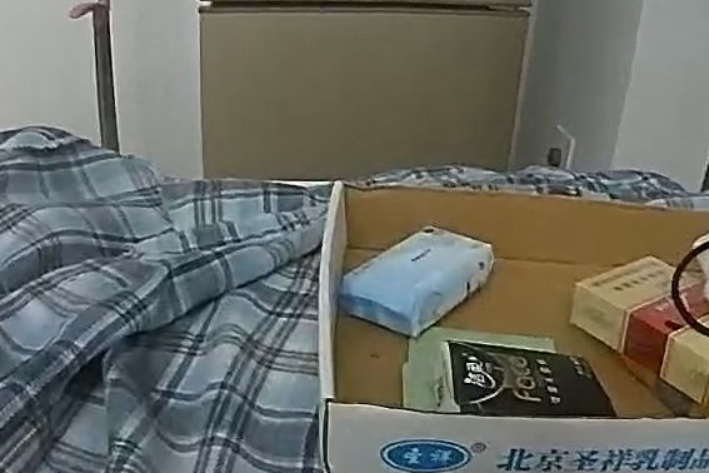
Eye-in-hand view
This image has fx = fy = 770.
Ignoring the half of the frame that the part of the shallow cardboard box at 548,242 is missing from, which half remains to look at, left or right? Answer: right
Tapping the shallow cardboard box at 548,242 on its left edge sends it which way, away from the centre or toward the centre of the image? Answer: away from the centre
